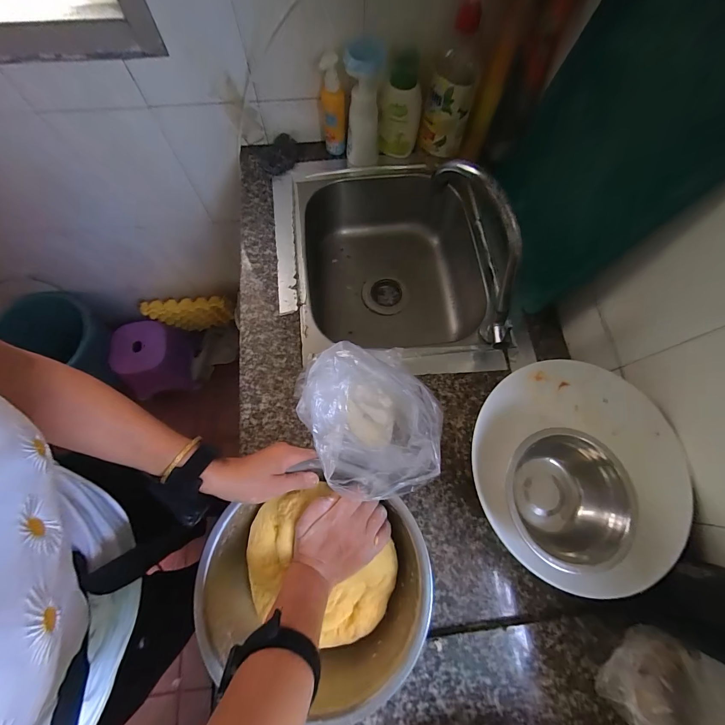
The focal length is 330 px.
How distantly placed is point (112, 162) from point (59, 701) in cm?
90.0

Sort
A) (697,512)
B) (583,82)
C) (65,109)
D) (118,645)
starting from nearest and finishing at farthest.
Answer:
(118,645) → (697,512) → (583,82) → (65,109)

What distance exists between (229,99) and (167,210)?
1.193 ft

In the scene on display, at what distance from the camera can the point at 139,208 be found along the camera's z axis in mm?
839

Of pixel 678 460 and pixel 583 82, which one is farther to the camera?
pixel 583 82

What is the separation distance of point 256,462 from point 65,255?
1079 mm

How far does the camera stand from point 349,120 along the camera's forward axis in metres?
0.599

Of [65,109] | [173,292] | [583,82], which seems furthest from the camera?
[173,292]

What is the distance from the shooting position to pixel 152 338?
1175mm

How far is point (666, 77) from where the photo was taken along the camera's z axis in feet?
1.231

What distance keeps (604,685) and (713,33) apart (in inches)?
27.60

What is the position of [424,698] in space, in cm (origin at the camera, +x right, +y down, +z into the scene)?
(7.6, 41.2, 40.6)

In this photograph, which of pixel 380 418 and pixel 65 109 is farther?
pixel 65 109

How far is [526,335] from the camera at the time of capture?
55.6 centimetres

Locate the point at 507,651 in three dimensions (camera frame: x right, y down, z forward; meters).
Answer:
(0.184, 0.368, 0.421)

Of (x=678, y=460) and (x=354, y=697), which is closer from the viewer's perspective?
(x=354, y=697)

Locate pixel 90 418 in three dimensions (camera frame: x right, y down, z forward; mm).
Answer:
(-280, 57, 341)

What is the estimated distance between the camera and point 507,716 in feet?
1.320

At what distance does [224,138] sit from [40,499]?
73.3 centimetres

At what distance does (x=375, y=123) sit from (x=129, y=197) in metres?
0.628

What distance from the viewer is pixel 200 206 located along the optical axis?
84.2 cm

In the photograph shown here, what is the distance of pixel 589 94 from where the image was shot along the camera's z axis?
1.489ft

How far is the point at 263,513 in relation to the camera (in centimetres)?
42.0
